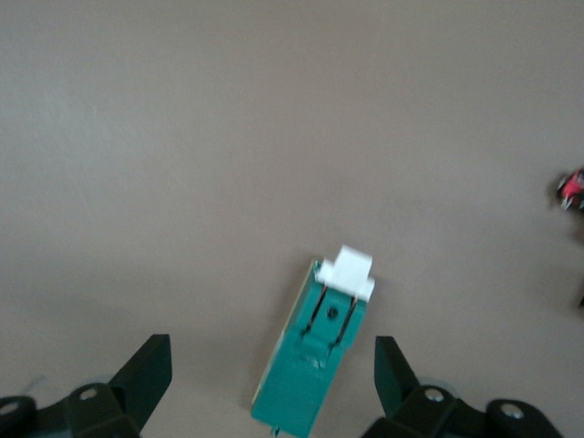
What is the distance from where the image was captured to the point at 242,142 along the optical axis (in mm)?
292

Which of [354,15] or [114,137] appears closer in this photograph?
[114,137]

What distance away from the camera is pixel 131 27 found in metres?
0.30

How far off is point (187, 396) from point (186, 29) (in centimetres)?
30.0

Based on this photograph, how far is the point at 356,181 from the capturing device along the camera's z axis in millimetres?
294

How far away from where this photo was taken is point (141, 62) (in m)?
0.29

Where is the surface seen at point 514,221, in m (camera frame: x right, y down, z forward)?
(0.186, -0.001, 0.297)

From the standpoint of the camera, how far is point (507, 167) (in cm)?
30.1

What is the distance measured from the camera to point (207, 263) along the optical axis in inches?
11.05

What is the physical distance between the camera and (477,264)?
29.2 cm

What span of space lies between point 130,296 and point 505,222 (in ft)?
1.02

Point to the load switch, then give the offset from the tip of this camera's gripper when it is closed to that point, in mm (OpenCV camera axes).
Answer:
(316, 370), offset (25, 41, 83)

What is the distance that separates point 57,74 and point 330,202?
250mm

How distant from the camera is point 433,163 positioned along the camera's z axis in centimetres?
29.8

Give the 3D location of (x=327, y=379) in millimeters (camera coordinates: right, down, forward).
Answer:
(23, 110, 247)

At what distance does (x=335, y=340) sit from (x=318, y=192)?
0.385ft
